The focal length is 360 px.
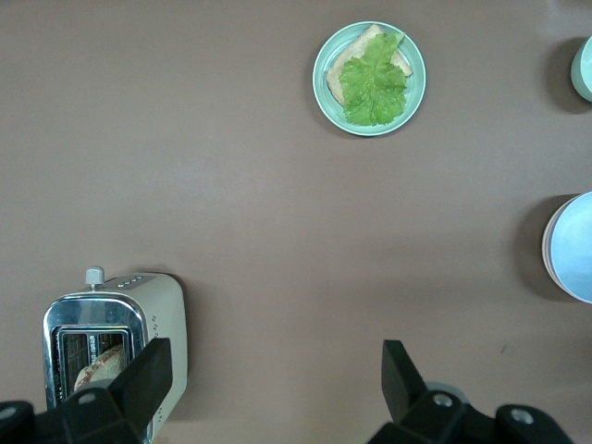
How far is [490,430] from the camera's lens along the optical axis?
9.9 centimetres

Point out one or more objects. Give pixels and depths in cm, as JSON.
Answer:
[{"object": "toaster", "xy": [116, 338], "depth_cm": 52.1}]

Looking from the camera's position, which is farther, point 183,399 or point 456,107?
point 183,399

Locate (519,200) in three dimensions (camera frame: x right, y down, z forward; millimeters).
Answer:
(405, -47, 653)

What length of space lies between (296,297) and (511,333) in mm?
412

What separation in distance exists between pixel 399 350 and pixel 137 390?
3.77 inches

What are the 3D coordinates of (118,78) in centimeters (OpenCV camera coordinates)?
(-32.9, -27.0, 65.0)

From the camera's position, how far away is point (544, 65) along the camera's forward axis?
0.64 metres

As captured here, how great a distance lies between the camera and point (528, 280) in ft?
2.17

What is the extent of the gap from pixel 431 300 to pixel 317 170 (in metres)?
0.32

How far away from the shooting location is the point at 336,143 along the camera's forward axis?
2.139ft

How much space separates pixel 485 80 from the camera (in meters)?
0.64

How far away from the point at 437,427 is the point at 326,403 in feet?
2.15

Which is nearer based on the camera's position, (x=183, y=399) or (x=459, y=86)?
(x=459, y=86)

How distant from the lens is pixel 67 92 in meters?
0.65

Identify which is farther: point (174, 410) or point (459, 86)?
point (174, 410)

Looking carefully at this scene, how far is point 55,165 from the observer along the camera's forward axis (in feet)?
2.17

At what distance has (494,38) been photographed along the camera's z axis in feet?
2.08
